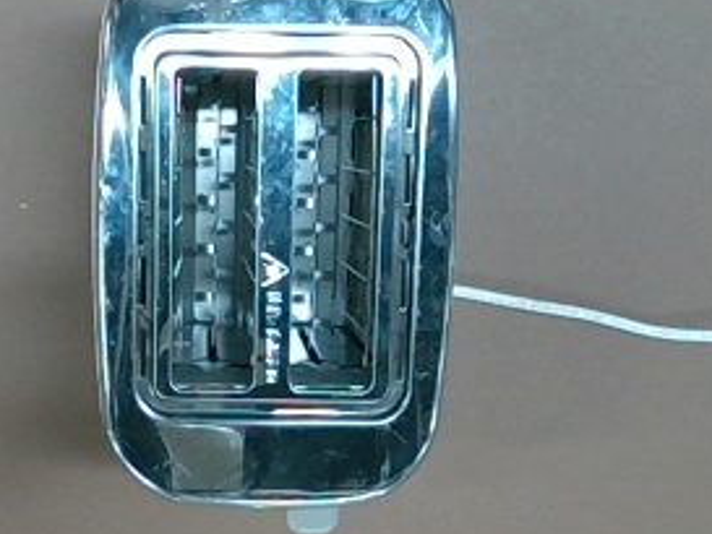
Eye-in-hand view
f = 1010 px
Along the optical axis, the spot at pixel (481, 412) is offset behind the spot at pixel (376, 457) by 0.19 meters.
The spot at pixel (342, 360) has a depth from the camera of 0.50 meters.
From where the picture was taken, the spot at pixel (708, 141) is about 0.64 meters away.
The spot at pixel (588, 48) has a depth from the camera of 0.62 meters.
